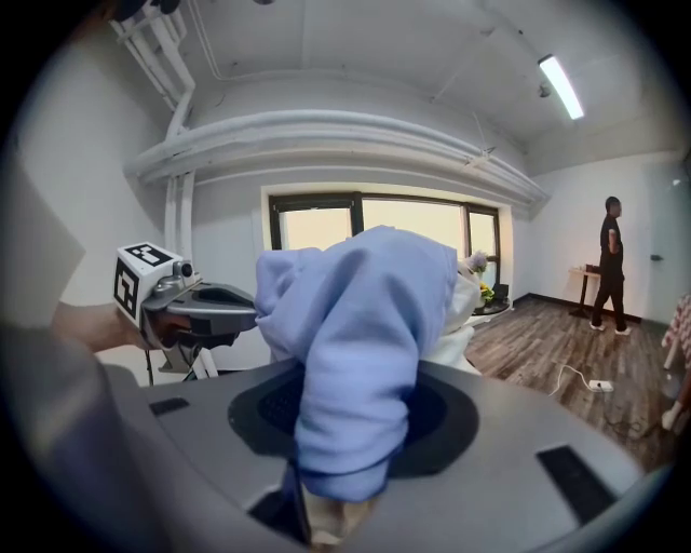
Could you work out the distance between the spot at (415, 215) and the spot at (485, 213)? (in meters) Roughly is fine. 1.4 m
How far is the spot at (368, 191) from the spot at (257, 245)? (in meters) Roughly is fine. 1.3 m
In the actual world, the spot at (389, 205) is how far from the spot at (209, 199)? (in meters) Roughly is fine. 1.9 m
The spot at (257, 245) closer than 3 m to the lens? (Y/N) Y
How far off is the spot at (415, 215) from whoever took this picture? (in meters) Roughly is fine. 2.0 m
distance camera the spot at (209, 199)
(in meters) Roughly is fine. 1.2 m
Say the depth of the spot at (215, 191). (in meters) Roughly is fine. 1.2 m
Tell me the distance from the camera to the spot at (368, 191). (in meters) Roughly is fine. 1.7 m
